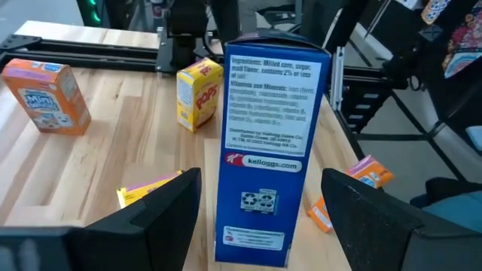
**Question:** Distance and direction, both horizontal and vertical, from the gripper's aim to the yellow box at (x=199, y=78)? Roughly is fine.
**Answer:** 0.08 metres to the left and 0.01 metres up

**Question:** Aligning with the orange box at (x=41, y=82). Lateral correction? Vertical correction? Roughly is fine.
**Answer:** 0.30 metres to the left and 0.01 metres up

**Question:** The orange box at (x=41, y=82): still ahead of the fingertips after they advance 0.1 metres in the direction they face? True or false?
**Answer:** True

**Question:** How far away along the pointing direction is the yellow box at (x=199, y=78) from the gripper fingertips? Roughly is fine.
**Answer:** 0.31 metres

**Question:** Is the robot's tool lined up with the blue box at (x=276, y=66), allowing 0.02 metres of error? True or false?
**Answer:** False

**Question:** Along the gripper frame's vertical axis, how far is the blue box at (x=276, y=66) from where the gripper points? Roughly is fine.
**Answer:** 0.05 metres up

